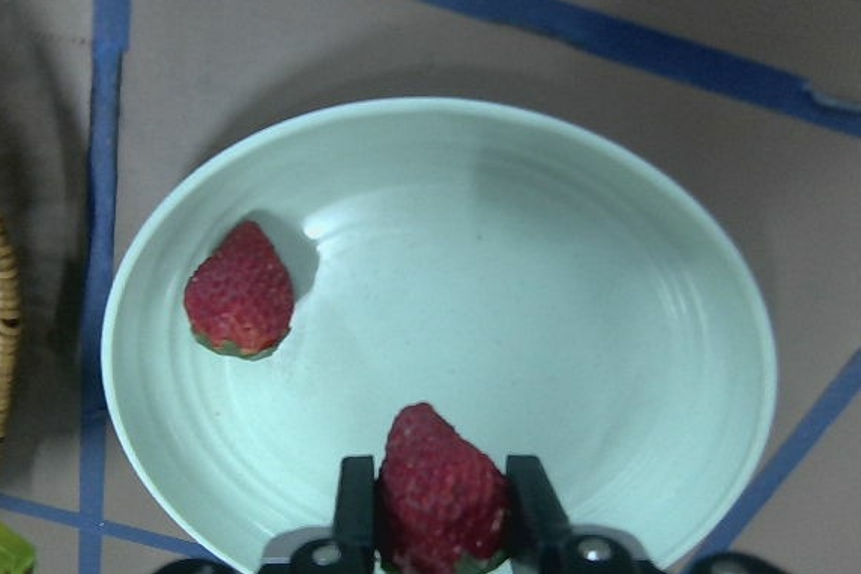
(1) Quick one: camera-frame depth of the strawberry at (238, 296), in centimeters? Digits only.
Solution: 19.0
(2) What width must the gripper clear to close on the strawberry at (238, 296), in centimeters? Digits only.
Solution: 3.1
